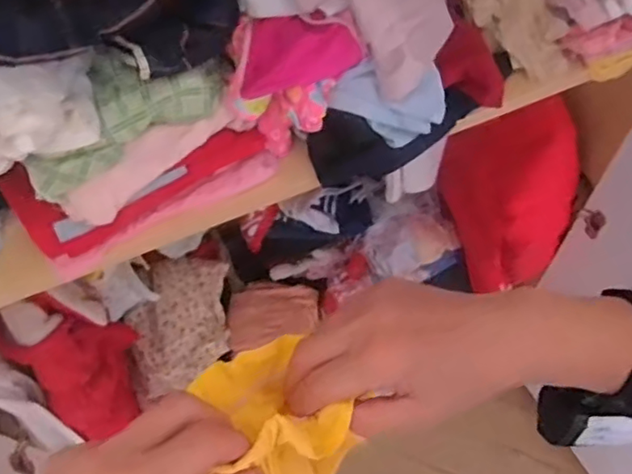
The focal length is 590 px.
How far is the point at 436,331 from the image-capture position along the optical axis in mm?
321

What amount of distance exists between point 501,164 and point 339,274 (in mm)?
438

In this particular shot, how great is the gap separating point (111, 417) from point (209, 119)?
578mm

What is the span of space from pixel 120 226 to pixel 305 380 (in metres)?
0.296

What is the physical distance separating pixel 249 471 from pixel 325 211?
0.939m

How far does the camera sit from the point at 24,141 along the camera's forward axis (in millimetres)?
465

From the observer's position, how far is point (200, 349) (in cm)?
117.4

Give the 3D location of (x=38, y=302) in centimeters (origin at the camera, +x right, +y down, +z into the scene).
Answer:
(-37.7, 9.0, 79.7)

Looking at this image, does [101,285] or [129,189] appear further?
[101,285]

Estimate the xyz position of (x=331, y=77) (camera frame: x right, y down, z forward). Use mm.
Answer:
(14, -145, 533)

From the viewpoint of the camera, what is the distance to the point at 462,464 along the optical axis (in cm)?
141.0

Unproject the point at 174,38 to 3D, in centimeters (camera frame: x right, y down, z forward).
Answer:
(-12.0, -16.7, 49.4)

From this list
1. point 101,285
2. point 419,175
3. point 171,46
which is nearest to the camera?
point 171,46

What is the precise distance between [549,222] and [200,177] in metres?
0.623

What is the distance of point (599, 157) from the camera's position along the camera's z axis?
939mm

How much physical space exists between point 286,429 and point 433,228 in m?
0.995

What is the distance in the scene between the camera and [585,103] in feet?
3.014

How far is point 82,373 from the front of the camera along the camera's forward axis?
0.884 meters

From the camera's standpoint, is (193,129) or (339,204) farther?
(339,204)

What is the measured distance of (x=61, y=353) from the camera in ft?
2.843

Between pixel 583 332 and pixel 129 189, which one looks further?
pixel 129 189

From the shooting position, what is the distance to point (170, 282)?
1.178 meters

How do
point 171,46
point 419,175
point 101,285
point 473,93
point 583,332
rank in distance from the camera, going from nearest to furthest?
point 583,332, point 171,46, point 473,93, point 101,285, point 419,175
